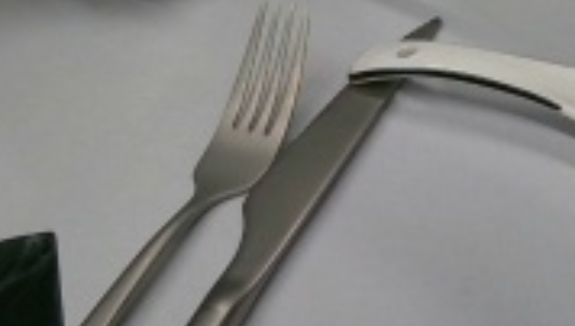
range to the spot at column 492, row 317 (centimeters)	15.6
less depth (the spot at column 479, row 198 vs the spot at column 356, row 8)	spot at column 479, row 198
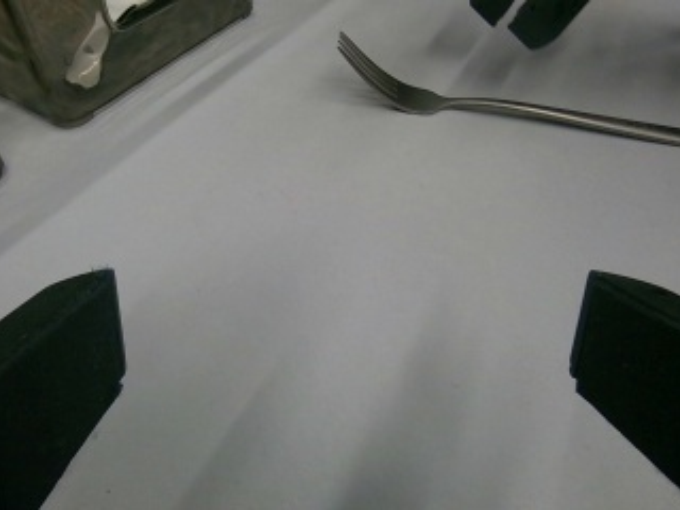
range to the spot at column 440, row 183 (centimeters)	20.9
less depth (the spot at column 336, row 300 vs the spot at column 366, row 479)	spot at column 366, row 479
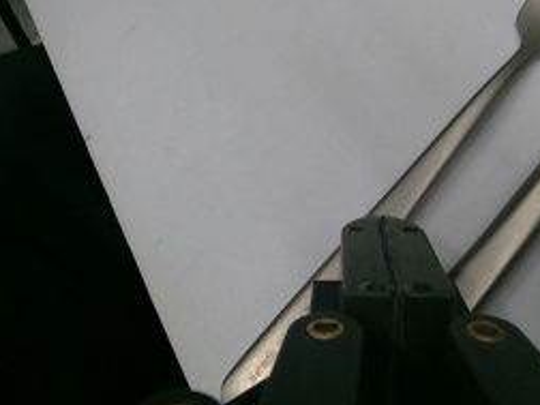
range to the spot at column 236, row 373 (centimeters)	11.4
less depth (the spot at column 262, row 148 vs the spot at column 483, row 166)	spot at column 483, row 166
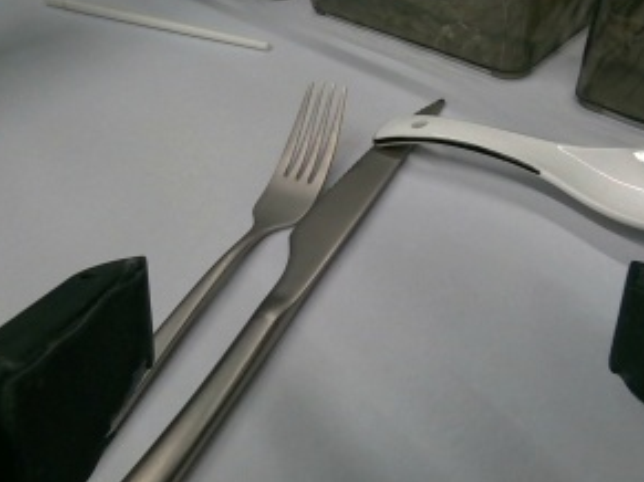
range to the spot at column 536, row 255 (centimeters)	15.2
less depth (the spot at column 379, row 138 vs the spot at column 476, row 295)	spot at column 476, row 295
